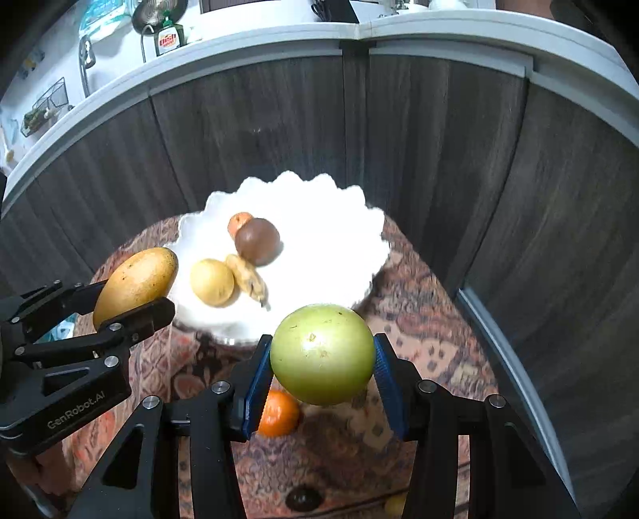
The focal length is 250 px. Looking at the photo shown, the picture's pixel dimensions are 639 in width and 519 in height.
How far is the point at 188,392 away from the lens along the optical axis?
0.218 meters

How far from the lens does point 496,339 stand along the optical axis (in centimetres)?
29.0

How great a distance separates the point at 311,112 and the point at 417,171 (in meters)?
0.260

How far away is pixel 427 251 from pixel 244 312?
0.324 metres

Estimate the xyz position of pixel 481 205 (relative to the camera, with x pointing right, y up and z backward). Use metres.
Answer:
(0.203, 0.089, -0.263)

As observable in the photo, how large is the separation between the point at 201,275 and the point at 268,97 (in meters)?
0.381

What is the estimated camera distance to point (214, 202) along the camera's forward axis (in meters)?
0.341

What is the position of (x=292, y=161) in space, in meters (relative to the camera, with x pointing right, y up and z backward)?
(-0.070, 0.255, -0.517)

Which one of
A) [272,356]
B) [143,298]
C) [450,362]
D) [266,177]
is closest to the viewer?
[272,356]

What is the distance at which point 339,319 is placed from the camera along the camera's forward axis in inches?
3.77

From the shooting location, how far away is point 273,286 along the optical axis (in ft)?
0.987

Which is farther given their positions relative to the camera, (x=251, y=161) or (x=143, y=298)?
(x=251, y=161)

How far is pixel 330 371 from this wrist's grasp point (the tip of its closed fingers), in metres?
0.045

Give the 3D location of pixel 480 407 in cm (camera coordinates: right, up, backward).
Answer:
(5.2, -4.4, -6.2)

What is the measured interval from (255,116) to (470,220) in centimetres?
43.7

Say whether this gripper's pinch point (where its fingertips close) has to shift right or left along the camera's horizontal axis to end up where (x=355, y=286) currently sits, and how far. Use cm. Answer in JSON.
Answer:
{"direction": "right", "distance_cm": 3.1}

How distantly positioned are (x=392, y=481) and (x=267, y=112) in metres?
0.598

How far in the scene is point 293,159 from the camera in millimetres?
513

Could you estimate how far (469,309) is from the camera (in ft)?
1.118

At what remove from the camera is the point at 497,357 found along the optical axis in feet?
0.941

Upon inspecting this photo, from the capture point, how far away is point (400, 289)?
11.27 inches

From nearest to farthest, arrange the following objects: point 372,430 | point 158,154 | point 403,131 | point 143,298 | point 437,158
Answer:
1. point 143,298
2. point 372,430
3. point 437,158
4. point 403,131
5. point 158,154

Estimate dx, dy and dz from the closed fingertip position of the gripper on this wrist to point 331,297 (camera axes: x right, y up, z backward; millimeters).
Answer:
(8, 11, -143)

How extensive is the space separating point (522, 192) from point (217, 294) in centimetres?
35.8

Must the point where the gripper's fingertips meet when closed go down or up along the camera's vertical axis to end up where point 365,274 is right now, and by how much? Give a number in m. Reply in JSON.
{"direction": "up", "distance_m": 0.036}

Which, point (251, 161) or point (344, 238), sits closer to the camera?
point (344, 238)

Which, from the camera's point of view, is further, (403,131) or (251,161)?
(251,161)
